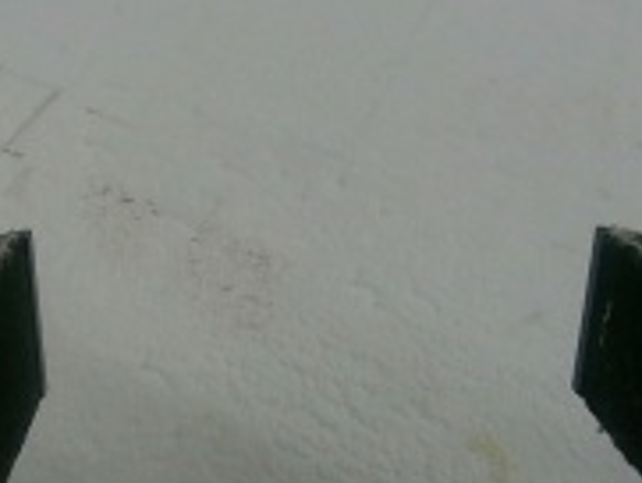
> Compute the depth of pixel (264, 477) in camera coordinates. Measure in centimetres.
approximately 13.6 cm
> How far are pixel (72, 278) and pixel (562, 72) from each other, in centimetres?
approximately 14.0 cm
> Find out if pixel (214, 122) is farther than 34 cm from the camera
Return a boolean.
false
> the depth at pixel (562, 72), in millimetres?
approximately 215 mm
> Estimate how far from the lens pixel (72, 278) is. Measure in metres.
approximately 0.158 m
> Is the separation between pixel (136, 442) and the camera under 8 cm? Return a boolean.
false
